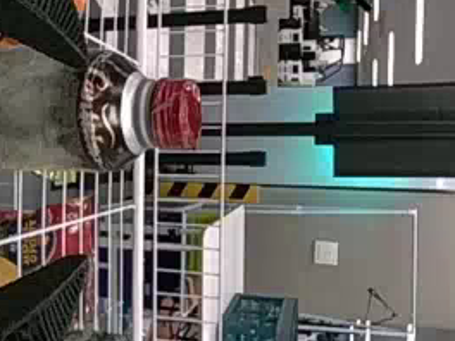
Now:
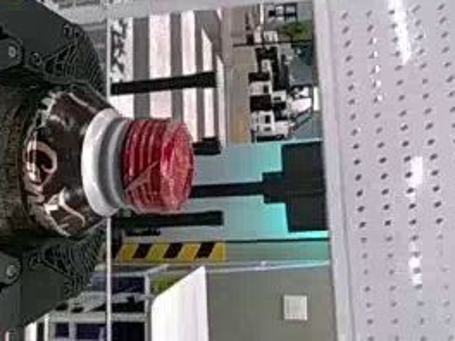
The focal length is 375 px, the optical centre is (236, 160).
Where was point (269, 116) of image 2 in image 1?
[297, 66]
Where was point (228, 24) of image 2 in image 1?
out of view
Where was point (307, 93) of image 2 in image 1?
[337, 45]
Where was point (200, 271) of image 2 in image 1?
[240, 209]
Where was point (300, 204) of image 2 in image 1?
[349, 148]
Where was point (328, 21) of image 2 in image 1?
out of view
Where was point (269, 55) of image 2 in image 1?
[302, 1]
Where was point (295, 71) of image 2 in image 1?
[327, 21]
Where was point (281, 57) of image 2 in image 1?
[314, 4]
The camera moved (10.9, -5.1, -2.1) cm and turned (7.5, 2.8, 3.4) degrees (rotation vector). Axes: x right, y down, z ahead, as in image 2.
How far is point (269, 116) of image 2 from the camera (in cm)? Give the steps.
Match in image 1: (297, 66)
Lens distortion: small
Without the rotation = (297, 66) rotated by (-7.5, -2.8, -3.4) degrees = (273, 114)
Shift in x = 273 − 269 = 4 px, too small to triangulate
Estimated depth ≈ 958.4 cm
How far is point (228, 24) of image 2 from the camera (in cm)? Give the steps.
Match in image 1: out of view, so can't triangulate
Estimated depth ≈ 701.6 cm
